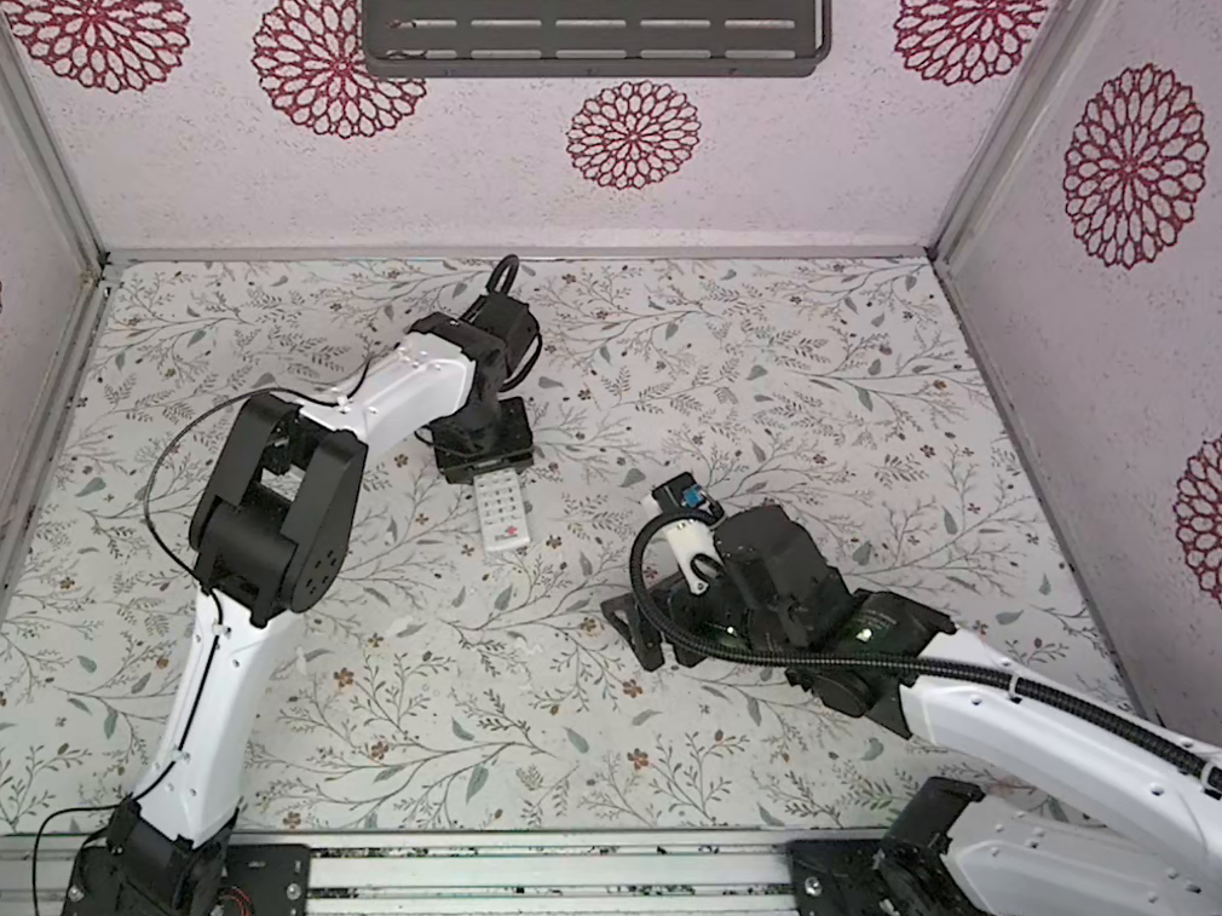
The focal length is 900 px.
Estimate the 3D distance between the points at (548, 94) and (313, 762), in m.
0.777
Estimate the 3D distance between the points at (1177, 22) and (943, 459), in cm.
49.5
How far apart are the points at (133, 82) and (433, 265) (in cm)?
43.5
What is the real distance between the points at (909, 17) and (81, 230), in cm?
106.6
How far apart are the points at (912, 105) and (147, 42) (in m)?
0.922
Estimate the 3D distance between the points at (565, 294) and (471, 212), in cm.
17.4
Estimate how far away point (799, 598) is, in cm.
63.1
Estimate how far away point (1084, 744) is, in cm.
49.2
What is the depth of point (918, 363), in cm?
112.5
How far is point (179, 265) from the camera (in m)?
1.229
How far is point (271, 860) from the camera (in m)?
0.762
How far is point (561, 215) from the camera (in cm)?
125.0
